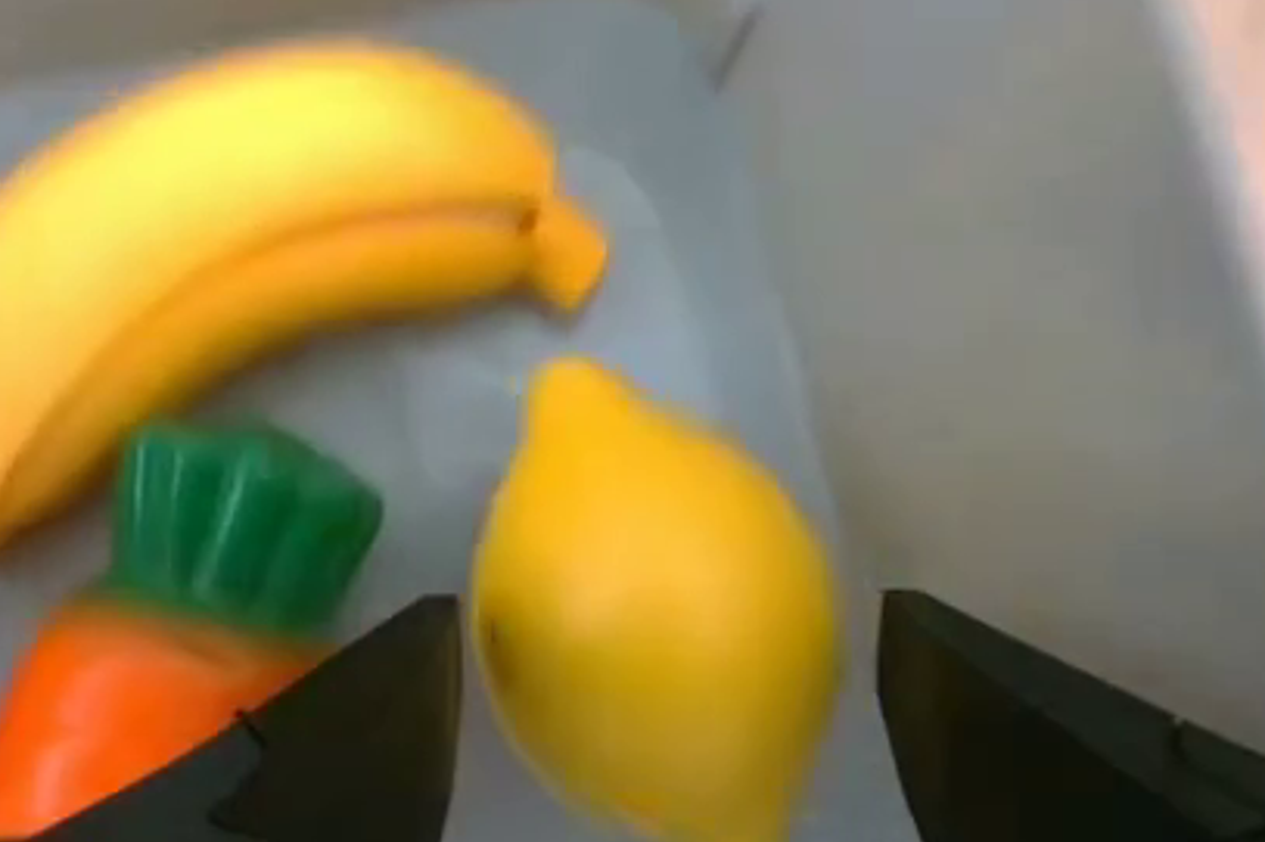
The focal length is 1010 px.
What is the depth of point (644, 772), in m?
0.104
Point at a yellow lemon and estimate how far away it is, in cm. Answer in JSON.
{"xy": [660, 613], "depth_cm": 10.2}
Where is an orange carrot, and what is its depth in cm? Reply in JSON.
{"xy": [104, 709], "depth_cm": 9.8}
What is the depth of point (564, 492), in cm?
10.8
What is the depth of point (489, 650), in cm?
11.3
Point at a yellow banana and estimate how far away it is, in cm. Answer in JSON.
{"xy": [166, 243], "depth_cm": 11.2}
